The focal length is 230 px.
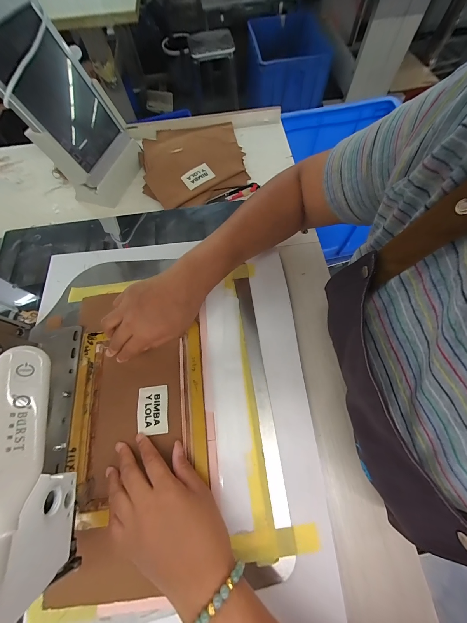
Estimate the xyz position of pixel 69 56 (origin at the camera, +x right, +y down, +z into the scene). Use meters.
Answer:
(-0.265, -0.413, 0.377)

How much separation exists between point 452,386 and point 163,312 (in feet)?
0.89

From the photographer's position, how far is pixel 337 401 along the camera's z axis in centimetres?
32.0

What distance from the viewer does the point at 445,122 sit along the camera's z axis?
173 mm

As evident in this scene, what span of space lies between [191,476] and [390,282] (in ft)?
0.93

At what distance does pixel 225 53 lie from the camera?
1413mm

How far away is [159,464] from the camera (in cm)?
24.8

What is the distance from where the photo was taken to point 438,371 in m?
0.18

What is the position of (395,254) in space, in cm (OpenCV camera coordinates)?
(14.4, -5.0, 20.7)

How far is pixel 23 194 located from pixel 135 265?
0.35 m

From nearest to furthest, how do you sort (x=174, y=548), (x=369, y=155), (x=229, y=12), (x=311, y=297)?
(x=174, y=548) → (x=369, y=155) → (x=311, y=297) → (x=229, y=12)

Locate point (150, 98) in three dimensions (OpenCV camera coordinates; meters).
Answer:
(-0.636, -1.623, 1.774)

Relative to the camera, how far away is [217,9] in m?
1.76

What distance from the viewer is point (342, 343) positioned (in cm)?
27.4

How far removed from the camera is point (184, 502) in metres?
0.23

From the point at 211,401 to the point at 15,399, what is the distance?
20.5 centimetres

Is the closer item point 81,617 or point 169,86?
point 81,617

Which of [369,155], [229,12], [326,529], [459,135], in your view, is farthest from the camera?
[229,12]

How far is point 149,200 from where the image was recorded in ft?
1.53

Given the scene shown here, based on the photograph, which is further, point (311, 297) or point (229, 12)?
point (229, 12)

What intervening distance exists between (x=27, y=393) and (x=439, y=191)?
0.33 metres

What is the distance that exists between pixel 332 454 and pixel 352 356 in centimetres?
13.4

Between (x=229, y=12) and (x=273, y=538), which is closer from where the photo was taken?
(x=273, y=538)
